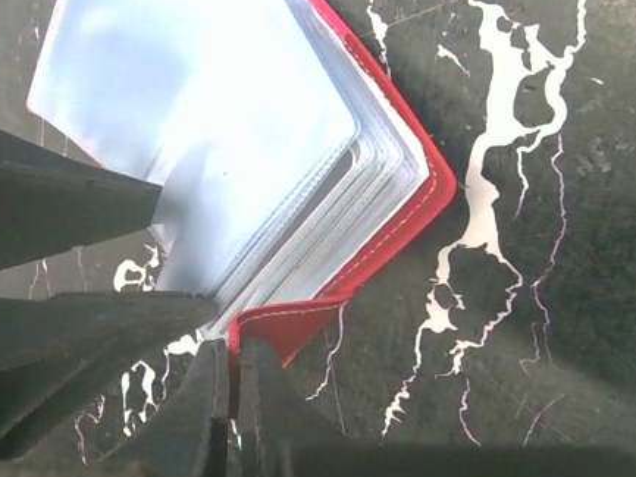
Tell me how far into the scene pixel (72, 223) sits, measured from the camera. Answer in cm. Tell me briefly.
I'd estimate 19.5 cm.
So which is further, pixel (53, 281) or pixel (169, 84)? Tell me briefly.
That would be pixel (53, 281).
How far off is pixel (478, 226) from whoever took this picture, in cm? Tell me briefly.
17.9 cm.
